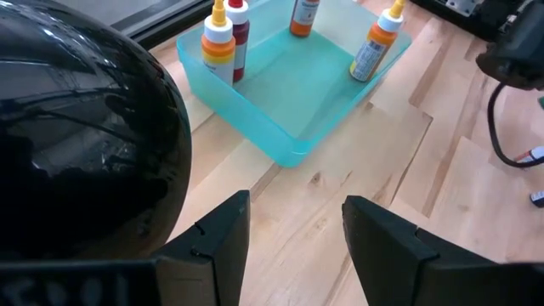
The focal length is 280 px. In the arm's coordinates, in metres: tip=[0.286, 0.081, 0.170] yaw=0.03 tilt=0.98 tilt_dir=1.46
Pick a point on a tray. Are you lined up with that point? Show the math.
Tray: at (289, 93)
Spot straight below the gripper: (248, 283)
Error right in the image ≈ 0.040 m
Error up in the image ≈ 0.231 m
Image right, in the arm's axes = (cos(yaw), sin(yaw)) = (cos(0.03), sin(0.03)) = (1.000, 0.030)
Image up, in the arm's axes = (-sin(yaw), cos(yaw)) = (-0.030, 1.000)
Move = error right × image right + error up × image up = 0.040 × (1.000, 0.030) + 0.231 × (-0.030, 1.000) = (0.033, 0.232) m
Goal = tip + move = (0.286, 0.081) + (0.033, 0.232) = (0.319, 0.313) m
Length of the move = √(0.033² + 0.232²) = 0.234 m
Lined up (within 0.02 m)? 0.234 ≥ 0.02, so no
